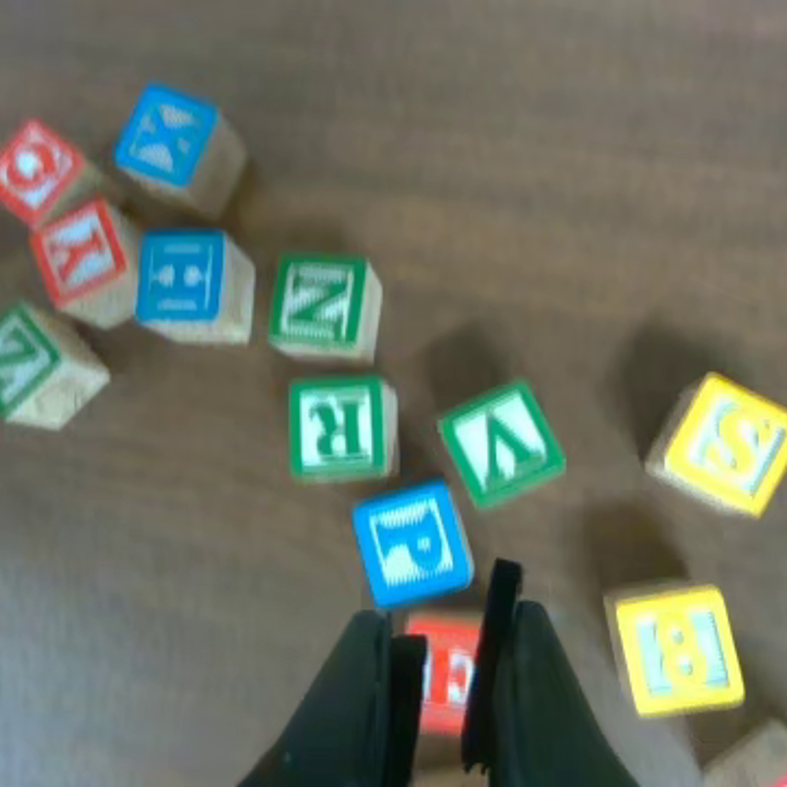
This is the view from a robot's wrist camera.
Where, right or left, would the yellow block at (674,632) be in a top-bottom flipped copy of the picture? right
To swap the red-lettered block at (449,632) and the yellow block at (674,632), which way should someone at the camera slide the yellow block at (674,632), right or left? left
